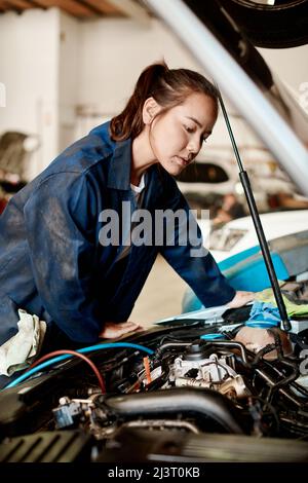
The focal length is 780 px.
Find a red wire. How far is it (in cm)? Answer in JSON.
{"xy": [77, 356], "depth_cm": 167.8}
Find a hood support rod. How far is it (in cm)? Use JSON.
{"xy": [258, 222], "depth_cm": 166.6}
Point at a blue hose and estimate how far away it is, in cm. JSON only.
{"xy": [70, 356], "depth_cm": 170.0}
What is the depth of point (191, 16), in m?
1.26
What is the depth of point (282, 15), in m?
1.60
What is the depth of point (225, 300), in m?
2.14
